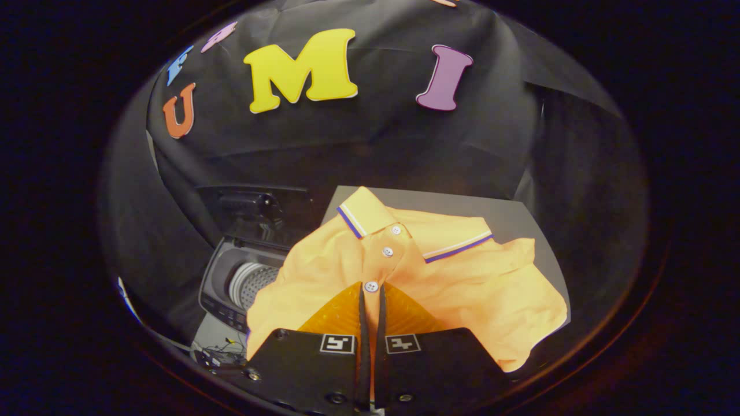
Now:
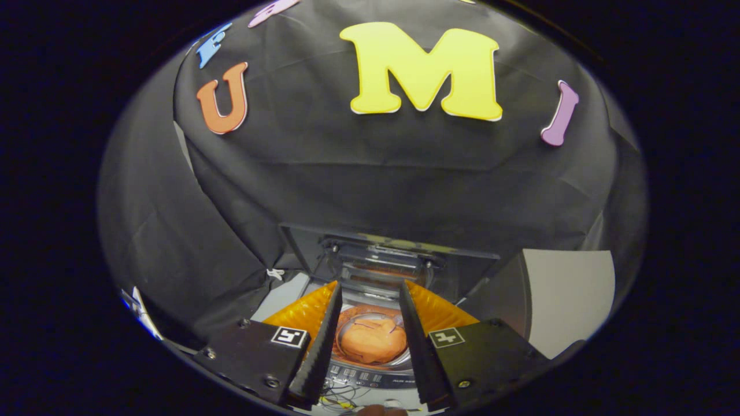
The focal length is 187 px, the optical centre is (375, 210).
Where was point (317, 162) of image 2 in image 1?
[237, 152]
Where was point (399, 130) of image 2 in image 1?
[284, 119]
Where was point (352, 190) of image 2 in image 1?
[263, 171]
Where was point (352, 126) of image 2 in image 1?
[254, 122]
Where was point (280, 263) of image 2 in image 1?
hidden
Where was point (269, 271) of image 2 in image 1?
hidden
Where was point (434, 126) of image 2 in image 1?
[306, 112]
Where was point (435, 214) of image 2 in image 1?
[331, 186]
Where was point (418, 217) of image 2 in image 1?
[318, 190]
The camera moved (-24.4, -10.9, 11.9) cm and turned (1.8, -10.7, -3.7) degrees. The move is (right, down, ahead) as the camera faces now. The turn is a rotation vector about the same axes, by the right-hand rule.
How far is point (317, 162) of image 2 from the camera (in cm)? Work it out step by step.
In image 1: (237, 152)
Lens distortion: too large to triangulate
Estimated depth ≈ 53.9 cm
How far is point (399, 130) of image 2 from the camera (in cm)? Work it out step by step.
In image 1: (284, 119)
Lens distortion: too large to triangulate
Estimated depth ≈ 41.8 cm
